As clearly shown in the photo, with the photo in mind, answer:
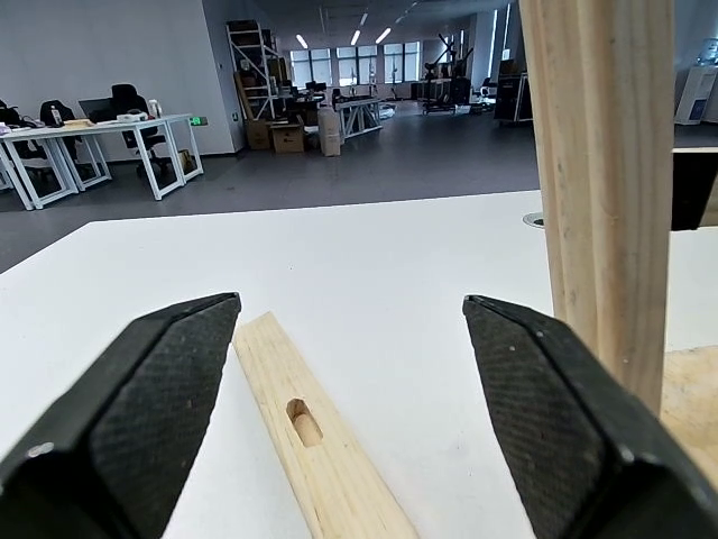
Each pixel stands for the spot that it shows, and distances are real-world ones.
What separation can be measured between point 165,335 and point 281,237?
0.41 metres

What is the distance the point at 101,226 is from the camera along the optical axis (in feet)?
1.74

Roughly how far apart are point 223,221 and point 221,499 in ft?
1.41

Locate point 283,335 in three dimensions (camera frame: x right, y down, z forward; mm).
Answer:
(-53, 34, 240)

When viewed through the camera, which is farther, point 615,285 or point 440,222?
point 440,222

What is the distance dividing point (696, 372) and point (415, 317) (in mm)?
174

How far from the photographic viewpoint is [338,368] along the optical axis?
244 mm

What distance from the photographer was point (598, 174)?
0.10 metres

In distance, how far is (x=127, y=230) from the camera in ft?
1.67

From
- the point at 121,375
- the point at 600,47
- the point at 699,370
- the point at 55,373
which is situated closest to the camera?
the point at 121,375

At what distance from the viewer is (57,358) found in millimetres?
271

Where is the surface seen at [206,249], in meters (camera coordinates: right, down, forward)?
(-0.192, -0.047, 0.433)

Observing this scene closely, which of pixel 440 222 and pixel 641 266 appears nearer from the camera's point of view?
pixel 641 266

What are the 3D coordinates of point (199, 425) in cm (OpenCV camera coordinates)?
(-3.6, 3.1, 7.7)

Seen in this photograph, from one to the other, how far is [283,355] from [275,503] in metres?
0.08

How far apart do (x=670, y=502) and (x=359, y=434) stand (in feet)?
0.55

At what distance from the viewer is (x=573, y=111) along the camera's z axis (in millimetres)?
95

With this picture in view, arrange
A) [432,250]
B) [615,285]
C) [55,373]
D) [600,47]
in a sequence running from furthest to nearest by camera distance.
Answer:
[432,250]
[55,373]
[615,285]
[600,47]

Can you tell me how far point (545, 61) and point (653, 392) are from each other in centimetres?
11.6

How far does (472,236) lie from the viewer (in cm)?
42.8

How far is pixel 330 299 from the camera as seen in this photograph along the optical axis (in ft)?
1.07

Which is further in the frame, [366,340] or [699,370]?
[366,340]

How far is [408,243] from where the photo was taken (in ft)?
1.39
